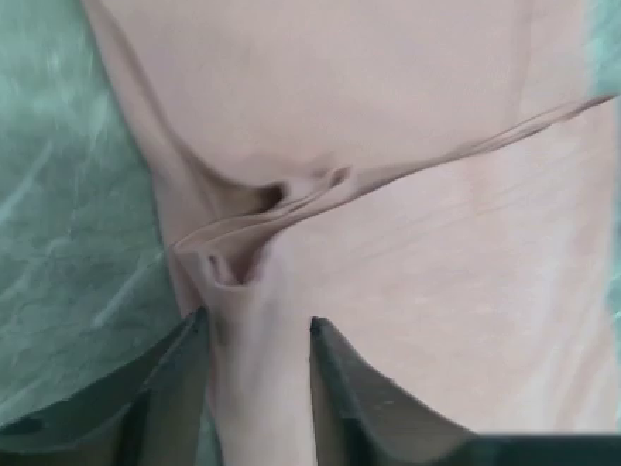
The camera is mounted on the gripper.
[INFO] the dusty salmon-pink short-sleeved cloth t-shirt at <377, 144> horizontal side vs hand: right
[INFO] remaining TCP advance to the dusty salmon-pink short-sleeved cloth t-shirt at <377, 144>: 4.0 in
